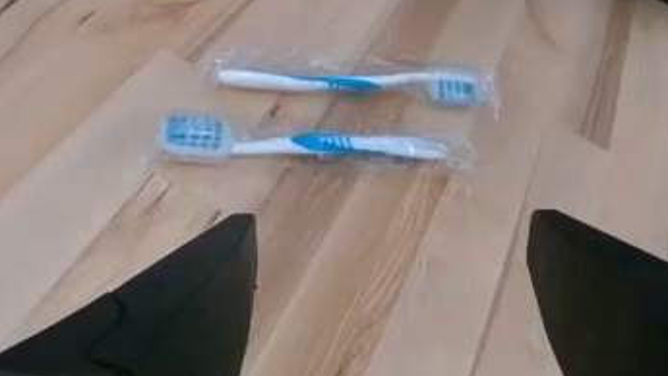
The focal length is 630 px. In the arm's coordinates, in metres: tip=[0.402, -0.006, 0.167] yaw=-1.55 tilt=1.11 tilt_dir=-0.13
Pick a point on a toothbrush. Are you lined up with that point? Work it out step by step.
Toothbrush: pixel (194, 134)
Where the gripper would land if lowered vertically: below the picture
Gap right in the picture ~ -0.040 m
Gap up in the picture ~ 0.141 m
Picture right, in the arm's axes = (cos(yaw), sin(yaw)) = (cos(-1.55), sin(-1.55)) = (0.021, -1.000)
Picture up, in the arm's axes = (-sin(yaw), cos(yaw)) = (1.000, 0.021)
Move = gap right * picture right + gap up * picture up = -0.040 * (0.021, -1.000) + 0.141 * (1.000, 0.021) = (0.140, 0.043) m
Goal = tip + move = (0.402, -0.006) + (0.140, 0.043) = (0.542, 0.037) m
Length of the move = sqrt(0.140**2 + 0.043**2) = 0.146 m
Lined up (within 0.02 m)? 0.146 >= 0.02, so no
